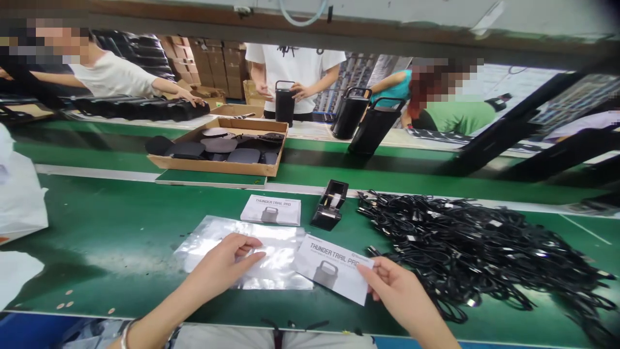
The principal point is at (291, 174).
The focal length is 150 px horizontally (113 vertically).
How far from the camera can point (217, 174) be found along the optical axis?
17.02 inches

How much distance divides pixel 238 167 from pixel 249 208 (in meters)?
0.150

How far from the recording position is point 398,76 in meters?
0.955

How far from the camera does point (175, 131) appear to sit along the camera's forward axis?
747 millimetres

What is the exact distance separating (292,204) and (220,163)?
0.236 metres

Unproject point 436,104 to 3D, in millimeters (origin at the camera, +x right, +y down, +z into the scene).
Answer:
(1228, -788, 1289)

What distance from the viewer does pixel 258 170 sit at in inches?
16.34

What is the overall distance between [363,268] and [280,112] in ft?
2.892

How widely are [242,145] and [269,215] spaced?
30.6cm

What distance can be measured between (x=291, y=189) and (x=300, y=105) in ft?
2.460

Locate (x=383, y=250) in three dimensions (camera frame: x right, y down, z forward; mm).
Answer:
(184, 204, 307)

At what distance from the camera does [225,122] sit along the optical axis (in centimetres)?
73.3

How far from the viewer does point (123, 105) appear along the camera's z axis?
71.0cm

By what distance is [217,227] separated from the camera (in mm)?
317

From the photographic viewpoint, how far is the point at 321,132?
32.98 inches

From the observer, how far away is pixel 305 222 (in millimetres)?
350

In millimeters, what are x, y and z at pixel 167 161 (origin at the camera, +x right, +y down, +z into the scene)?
(-335, -44, 405)

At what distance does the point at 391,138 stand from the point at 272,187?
834mm
